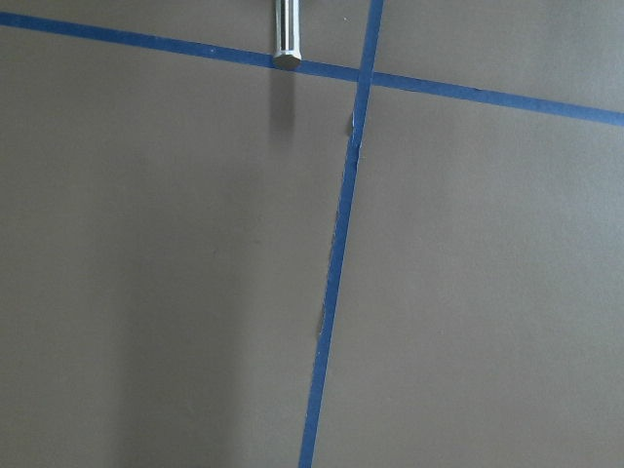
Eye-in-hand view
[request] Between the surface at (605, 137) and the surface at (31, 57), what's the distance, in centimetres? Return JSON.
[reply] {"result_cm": 44.8}
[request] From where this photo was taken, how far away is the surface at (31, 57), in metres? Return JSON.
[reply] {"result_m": 0.338}
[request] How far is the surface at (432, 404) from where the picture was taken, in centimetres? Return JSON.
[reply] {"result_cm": 35.2}
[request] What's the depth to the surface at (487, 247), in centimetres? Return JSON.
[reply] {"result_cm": 35.3}
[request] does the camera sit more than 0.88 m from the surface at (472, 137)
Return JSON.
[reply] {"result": false}
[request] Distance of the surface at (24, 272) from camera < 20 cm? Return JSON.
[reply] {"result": false}
